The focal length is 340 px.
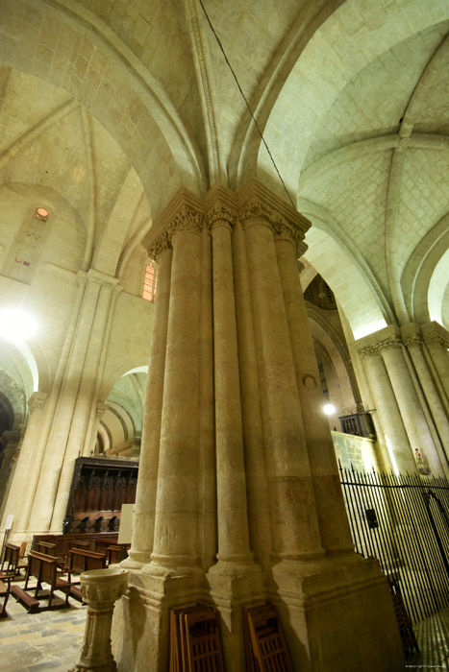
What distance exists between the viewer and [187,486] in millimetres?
3404

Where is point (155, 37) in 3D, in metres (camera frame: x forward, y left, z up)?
(5.99, 1.22, 5.26)

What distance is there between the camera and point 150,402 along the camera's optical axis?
13.9 feet

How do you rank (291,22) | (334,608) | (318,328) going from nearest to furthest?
(334,608) → (291,22) → (318,328)

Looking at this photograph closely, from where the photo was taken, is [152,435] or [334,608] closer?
[334,608]

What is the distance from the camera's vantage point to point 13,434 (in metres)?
16.7

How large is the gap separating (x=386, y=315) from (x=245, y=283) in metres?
7.95

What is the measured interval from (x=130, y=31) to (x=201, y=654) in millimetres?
8481

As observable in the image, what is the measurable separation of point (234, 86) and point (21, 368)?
1214 cm

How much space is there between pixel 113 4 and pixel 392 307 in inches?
400

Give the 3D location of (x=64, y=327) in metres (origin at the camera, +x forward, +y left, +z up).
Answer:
(11.59, 5.44, 0.28)

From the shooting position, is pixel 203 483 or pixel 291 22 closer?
pixel 203 483

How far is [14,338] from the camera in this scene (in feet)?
35.8

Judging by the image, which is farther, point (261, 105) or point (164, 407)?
point (261, 105)

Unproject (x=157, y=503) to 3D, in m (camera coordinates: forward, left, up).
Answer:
(3.45, 0.68, -1.70)

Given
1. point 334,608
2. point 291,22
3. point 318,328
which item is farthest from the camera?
point 318,328

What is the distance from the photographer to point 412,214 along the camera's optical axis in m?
10.4

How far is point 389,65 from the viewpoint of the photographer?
7375mm

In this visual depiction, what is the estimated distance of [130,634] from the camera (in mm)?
2990

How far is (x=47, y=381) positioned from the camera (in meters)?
10.6

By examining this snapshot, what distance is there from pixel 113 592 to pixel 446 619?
15.0ft

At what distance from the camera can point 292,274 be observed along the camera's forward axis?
4852 millimetres

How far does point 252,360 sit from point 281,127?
4.39 meters
